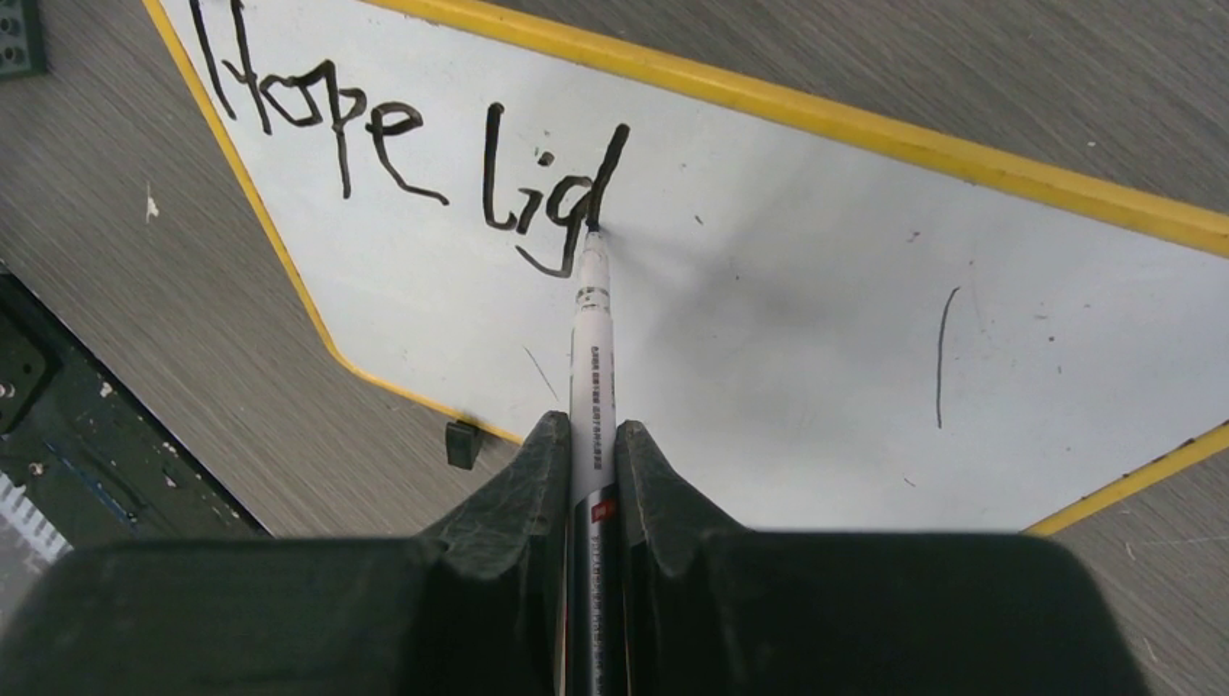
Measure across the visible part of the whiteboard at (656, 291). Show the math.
Real size ≈ 30.2 cm
Endpoints: (242, 165), (1171, 448)
Apparent size = sqrt((1171 - 242)^2 + (448 - 165)^2) = 971 px
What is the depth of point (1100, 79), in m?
0.27
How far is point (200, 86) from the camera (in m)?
0.20
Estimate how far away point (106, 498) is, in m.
0.39
